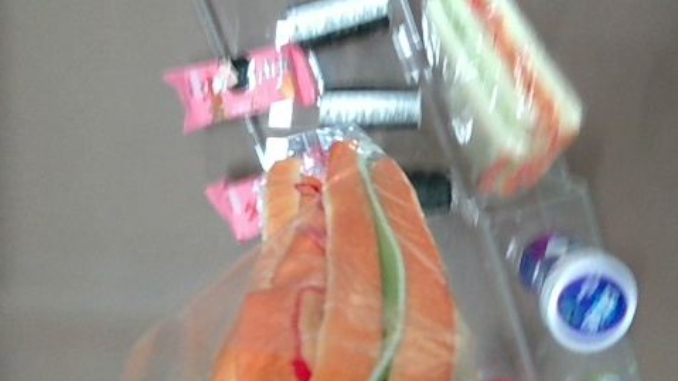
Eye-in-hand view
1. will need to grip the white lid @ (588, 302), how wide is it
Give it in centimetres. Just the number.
5.6
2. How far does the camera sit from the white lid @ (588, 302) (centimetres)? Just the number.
32.8
